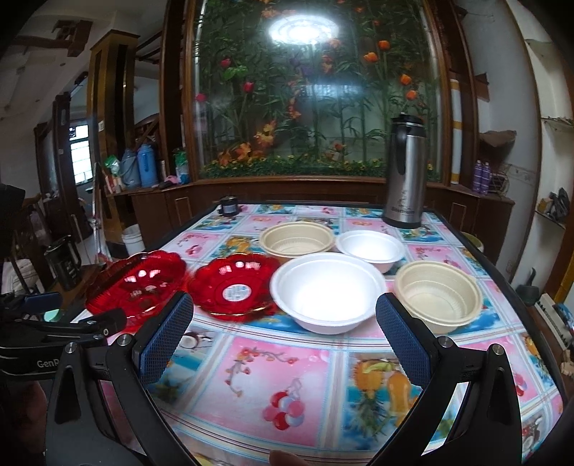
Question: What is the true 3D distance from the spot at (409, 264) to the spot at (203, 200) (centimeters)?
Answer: 149.1 centimeters

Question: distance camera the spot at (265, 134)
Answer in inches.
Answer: 51.8 inches

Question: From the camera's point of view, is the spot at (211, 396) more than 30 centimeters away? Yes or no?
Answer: no

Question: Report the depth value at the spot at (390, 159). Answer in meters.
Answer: 0.513 meters

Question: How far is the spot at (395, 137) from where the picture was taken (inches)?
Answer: 18.0 inches

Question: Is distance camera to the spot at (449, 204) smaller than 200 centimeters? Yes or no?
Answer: yes

